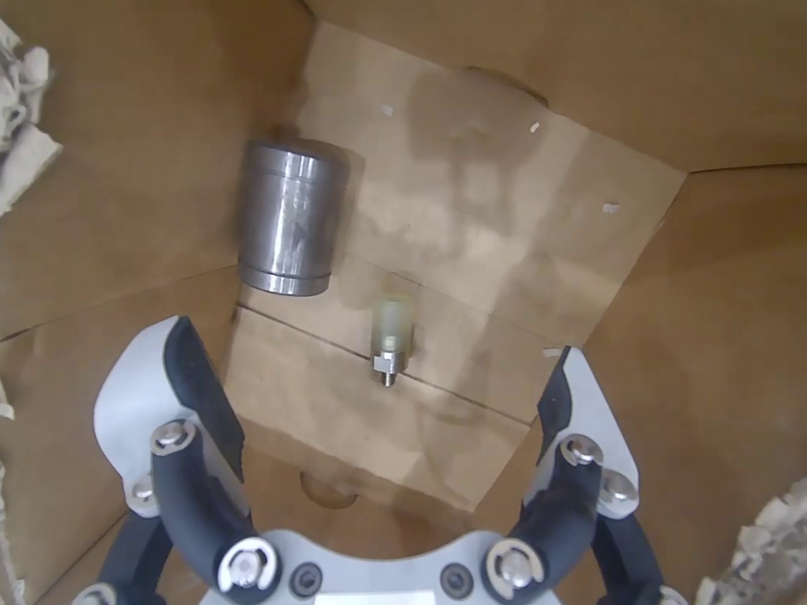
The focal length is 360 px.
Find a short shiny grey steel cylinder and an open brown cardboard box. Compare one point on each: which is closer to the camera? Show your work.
Short shiny grey steel cylinder: pixel (290, 222), depth: about 17.5 cm
Open brown cardboard box: pixel (683, 52), depth: about 10.0 cm
Compare the depths: 10.0 < 17.5
Answer: open brown cardboard box
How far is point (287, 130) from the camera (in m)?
0.20
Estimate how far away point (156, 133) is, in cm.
12.3
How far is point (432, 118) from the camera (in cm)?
19.3
